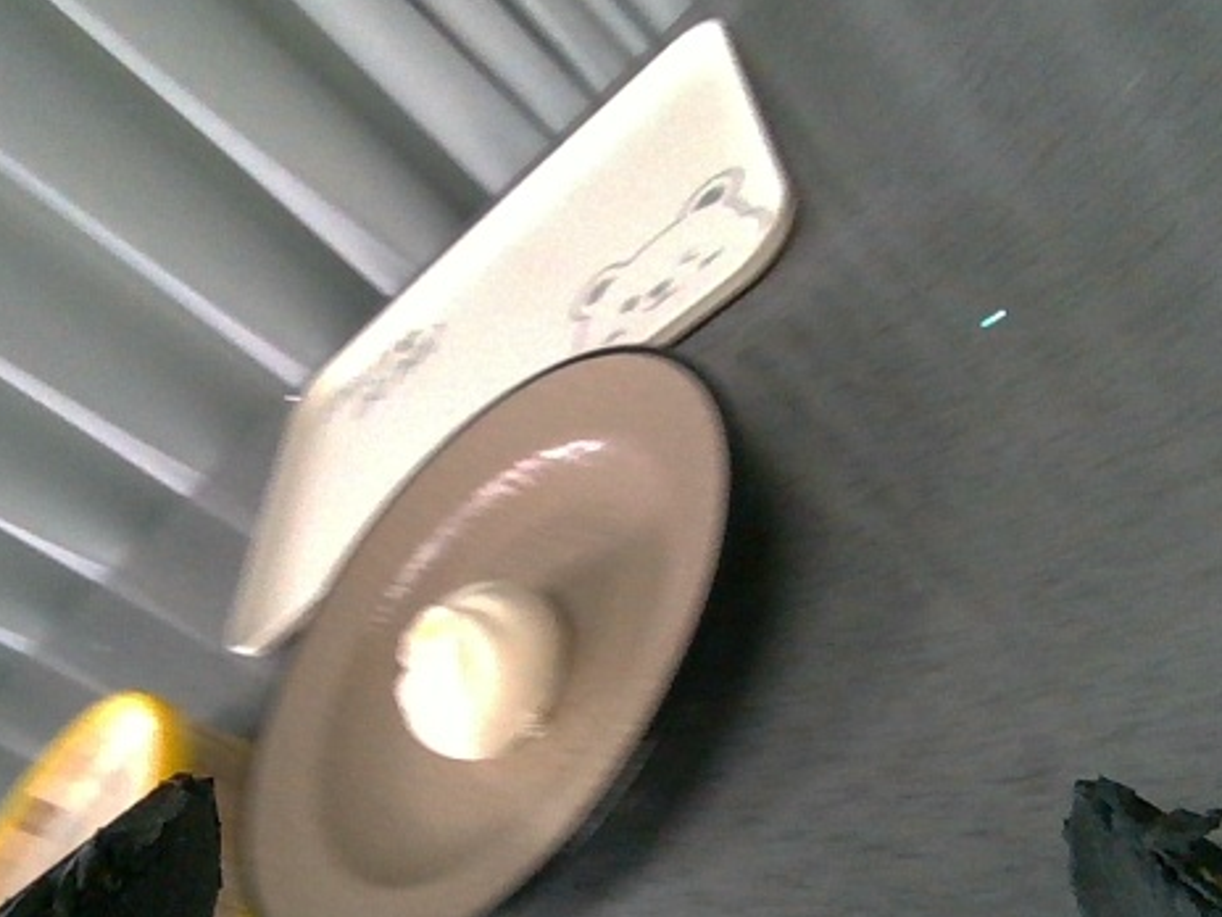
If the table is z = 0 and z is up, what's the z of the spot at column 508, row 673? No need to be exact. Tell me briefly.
It's 43 millimetres up.
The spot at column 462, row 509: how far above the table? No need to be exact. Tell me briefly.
It's 37 millimetres up.
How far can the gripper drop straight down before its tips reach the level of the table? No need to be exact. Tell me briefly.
The drop is 142 millimetres.
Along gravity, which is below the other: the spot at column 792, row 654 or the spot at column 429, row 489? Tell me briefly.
The spot at column 792, row 654 is lower.
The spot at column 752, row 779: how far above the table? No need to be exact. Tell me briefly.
It's 0 millimetres up.
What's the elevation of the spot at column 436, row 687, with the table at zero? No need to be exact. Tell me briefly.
It's 54 millimetres up.
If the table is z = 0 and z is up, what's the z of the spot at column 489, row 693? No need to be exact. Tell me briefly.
Its height is 45 millimetres.
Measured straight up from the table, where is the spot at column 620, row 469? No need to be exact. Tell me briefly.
It's 30 millimetres up.
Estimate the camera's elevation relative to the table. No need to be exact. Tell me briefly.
It's 209 millimetres up.
